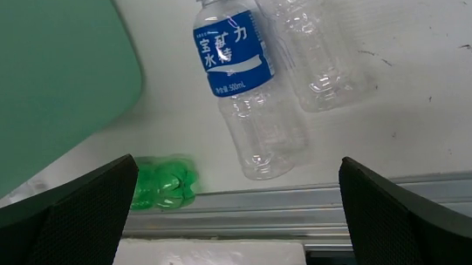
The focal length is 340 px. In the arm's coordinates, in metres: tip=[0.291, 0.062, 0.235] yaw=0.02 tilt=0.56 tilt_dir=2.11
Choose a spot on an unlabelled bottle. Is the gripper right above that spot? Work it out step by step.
Unlabelled bottle: at (299, 22)
Where the gripper would land: (311, 56)
Gap right in the picture: about -0.013 m
Gap up in the picture: about 0.033 m
Picture right, in the arm's axes = (cos(yaw), sin(yaw)) = (cos(0.02), sin(0.02)) = (1.000, 0.020)
Picture up, in the arm's axes = (-sin(yaw), cos(yaw)) = (-0.020, 1.000)
Move = gap right * picture right + gap up * picture up = -0.013 * (1.000, 0.020) + 0.033 * (-0.020, 1.000) = (-0.014, 0.033) m
Goal = tip + move = (0.291, 0.062) + (-0.014, 0.033) = (0.277, 0.095) m
Distance to move = sqrt((-0.014)^2 + 0.033^2) = 0.036 m
Lined up (within 0.02 m)? 0.036 >= 0.02, so no
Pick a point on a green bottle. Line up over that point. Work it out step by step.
Green bottle: at (160, 183)
Where the gripper would land: (311, 56)
Gap right in the picture: about -0.163 m
Gap up in the picture: about -0.157 m
Picture right, in the arm's axes = (cos(yaw), sin(yaw)) = (cos(0.02), sin(0.02)) = (1.000, 0.020)
Picture up, in the arm's axes = (-sin(yaw), cos(yaw)) = (-0.020, 1.000)
Move = gap right * picture right + gap up * picture up = -0.163 * (1.000, 0.020) + (-0.157) * (-0.020, 1.000) = (-0.160, -0.160) m
Goal = tip + move = (0.291, 0.062) + (-0.160, -0.160) = (0.131, -0.098) m
Distance to move = sqrt((-0.160)^2 + (-0.160)^2) = 0.226 m
Lined up before moving (within 0.02 m)? 0.226 >= 0.02, so no
